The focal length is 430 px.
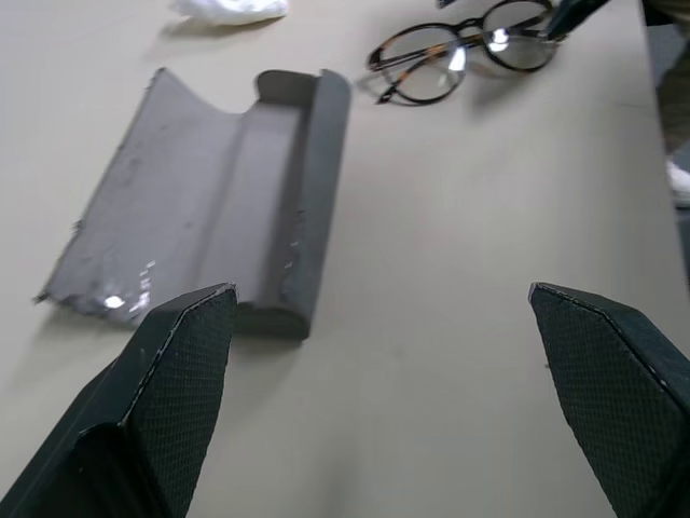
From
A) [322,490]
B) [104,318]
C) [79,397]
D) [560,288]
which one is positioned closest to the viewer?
[79,397]

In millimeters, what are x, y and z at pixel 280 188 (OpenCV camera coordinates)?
(-37, -41, 245)

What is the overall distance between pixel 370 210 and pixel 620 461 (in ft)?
0.569

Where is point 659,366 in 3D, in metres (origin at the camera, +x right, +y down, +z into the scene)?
(0.046, 0.016, 0.062)

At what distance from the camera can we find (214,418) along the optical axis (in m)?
0.084

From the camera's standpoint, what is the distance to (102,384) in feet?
0.200

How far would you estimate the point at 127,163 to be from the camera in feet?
0.782

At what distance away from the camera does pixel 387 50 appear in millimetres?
296

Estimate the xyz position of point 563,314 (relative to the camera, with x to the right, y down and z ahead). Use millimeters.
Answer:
(45, 11, 88)

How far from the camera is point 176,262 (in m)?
0.221

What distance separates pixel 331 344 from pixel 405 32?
0.769 feet

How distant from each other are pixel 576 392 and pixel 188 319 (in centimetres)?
7.4

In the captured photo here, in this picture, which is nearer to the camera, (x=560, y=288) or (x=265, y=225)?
(x=560, y=288)

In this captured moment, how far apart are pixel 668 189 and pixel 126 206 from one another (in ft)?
0.933

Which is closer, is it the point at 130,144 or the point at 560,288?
the point at 560,288

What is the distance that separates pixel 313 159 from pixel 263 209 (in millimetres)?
42

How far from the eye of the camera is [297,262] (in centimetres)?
18.2

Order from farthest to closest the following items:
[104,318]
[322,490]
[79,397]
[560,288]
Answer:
[104,318], [322,490], [560,288], [79,397]

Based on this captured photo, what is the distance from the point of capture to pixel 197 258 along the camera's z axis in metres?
0.223

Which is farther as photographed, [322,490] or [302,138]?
[302,138]

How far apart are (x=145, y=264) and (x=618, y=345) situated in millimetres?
210

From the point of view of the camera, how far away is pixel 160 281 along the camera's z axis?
214 mm

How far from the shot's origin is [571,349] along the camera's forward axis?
8.4 cm
